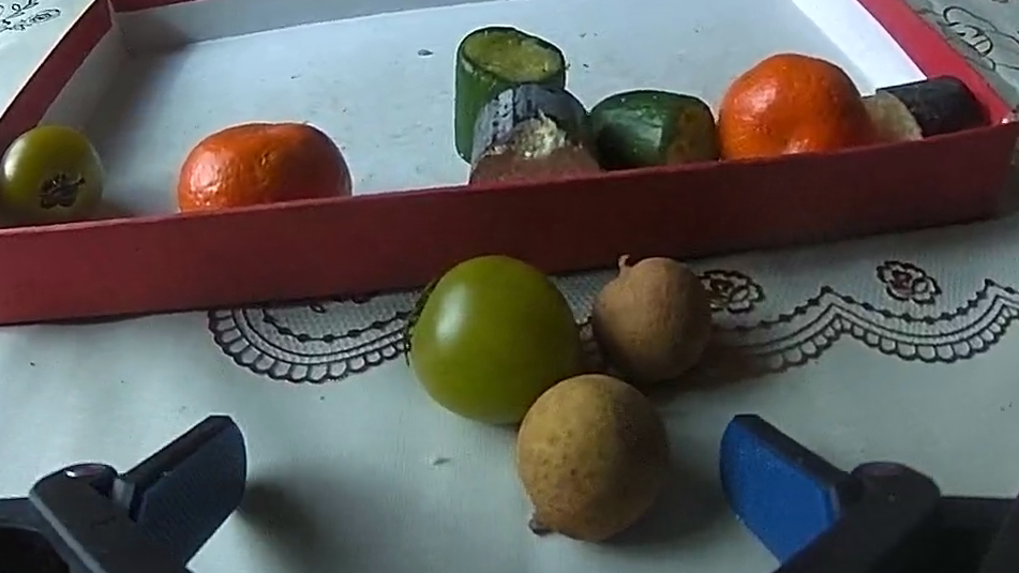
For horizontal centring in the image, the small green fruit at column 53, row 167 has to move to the right.
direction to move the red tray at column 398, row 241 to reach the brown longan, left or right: right
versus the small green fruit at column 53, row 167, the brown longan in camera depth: closer
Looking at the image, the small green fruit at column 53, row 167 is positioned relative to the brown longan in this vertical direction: up.
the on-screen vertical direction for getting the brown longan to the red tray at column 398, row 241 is up
